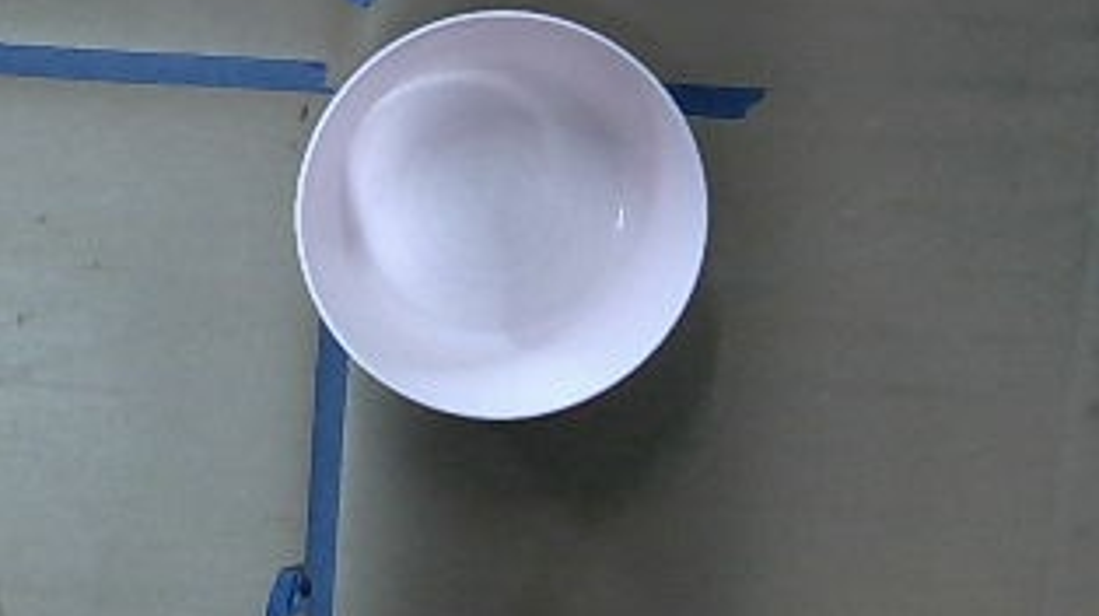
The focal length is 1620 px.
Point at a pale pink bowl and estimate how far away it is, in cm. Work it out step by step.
Pixel: (505, 211)
Opposite edges: (295, 217), (708, 217)
Span in the image = 708 − 295 = 413 px
Physical span ≈ 12.0 cm
Distance from the camera = focal length × physical span / span in the image = 1620 × 12.0 / 413 = 47.1 cm
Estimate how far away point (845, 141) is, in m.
0.510
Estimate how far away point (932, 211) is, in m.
0.512
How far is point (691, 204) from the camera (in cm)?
47.1
